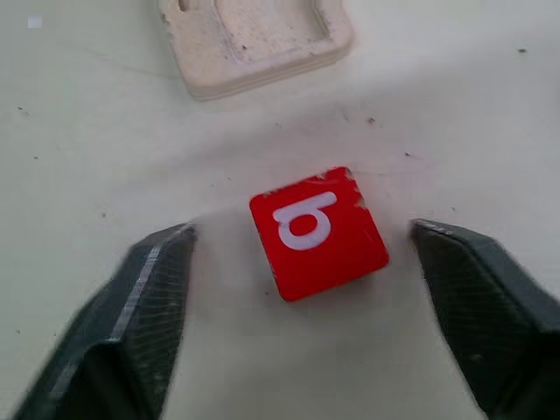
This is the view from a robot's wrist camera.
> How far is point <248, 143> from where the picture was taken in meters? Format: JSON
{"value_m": 0.109}
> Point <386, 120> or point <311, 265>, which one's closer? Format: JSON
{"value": "point <311, 265>"}
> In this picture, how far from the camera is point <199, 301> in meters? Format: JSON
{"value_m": 0.095}
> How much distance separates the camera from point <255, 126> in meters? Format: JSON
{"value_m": 0.110}
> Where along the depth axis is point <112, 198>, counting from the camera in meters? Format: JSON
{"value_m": 0.103}
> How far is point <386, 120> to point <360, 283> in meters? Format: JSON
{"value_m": 0.053}
